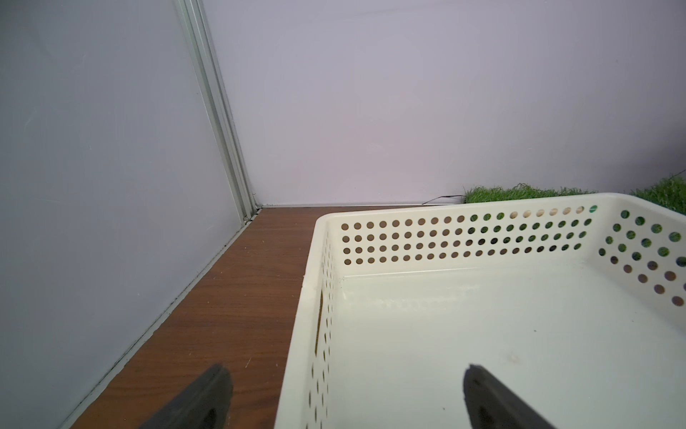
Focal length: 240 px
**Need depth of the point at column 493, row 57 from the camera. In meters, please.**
0.384 meters

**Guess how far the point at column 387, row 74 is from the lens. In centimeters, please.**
41.9 centimeters

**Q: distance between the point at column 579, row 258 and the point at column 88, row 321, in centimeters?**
56.0 centimeters

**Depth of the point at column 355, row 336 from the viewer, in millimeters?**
234 millimeters

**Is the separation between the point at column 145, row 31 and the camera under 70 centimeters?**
yes

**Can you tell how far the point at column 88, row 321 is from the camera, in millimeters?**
253 millimeters

